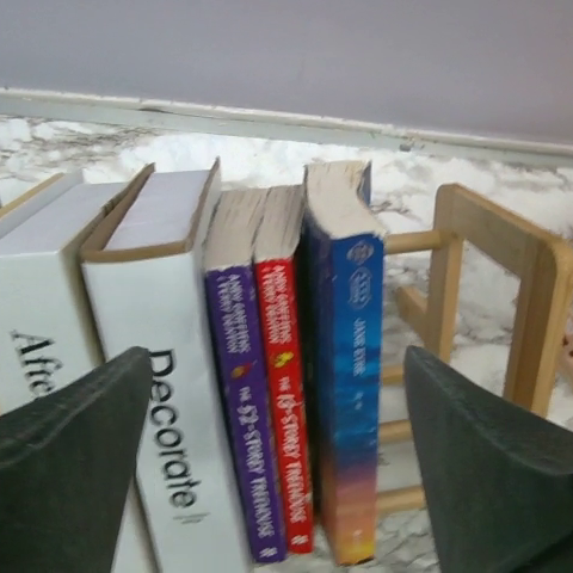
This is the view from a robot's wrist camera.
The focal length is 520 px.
Q: Estimate the straight-line distance from the gripper tips to the blue book located at (344, 232). Roughly is fine.
A: 3 in
